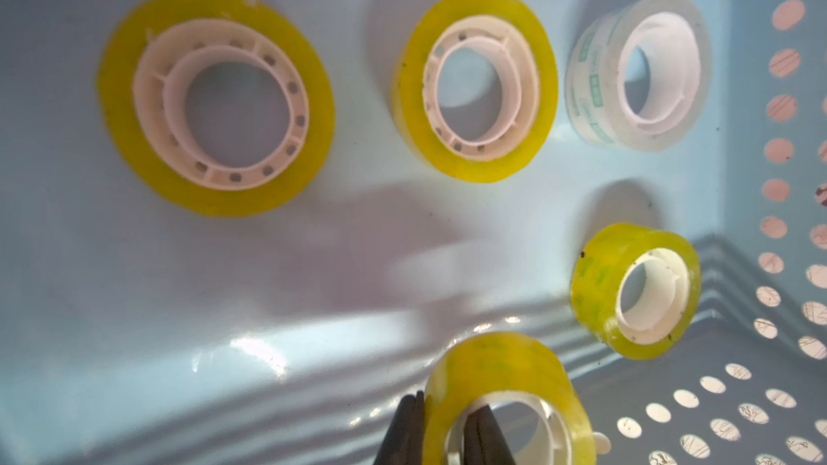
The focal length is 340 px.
<question>10 centimetres: is the yellow roll at [640, 331] wider than that?</question>
<answer>No.</answer>
<question>Depth to the light blue plastic basket at [203, 356], please. (in centimetres)</question>
<answer>10.3 centimetres.</answer>
<question>Along the viewing direction, how far away is the yellow roll at [640, 331]? (in centimetres)</question>
<answer>13.1 centimetres.</answer>
